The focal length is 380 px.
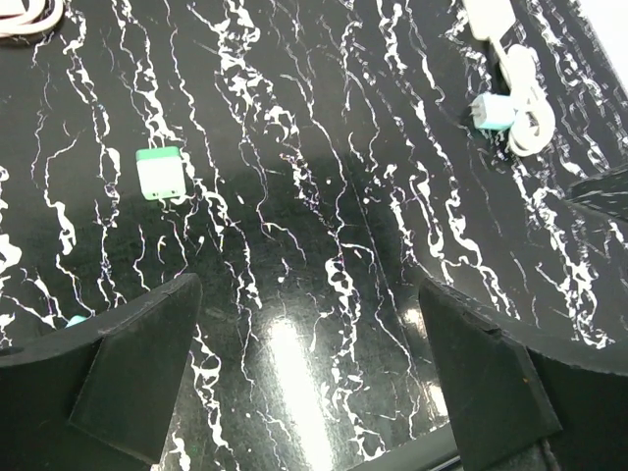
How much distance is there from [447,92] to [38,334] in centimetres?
54.3

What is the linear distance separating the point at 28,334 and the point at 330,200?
1.027 feet

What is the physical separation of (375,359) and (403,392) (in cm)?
4.6

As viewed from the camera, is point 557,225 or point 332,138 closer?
point 332,138

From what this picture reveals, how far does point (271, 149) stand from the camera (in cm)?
43.2

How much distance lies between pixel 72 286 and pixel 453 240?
16.05 inches

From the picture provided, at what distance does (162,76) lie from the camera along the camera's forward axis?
42.4 centimetres

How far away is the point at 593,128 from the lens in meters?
0.569

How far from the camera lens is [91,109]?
1.295ft

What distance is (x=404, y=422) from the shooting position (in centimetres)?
39.0

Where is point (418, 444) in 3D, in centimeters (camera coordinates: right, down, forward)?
(10.6, 21.2, 39.0)

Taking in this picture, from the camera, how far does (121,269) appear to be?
0.362 metres

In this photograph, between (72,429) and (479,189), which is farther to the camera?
(479,189)

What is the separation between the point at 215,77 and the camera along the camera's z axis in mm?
439

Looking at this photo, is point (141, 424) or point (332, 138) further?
point (332, 138)

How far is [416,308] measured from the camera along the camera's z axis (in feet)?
1.394

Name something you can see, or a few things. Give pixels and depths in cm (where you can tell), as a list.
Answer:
- white cord [529, 93]
- green-and-white adapter [159, 174]: 36.9 cm
- light-blue plug [491, 112]: 49.0 cm

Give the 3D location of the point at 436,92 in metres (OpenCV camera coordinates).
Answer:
(0.163, -0.197, 0.513)
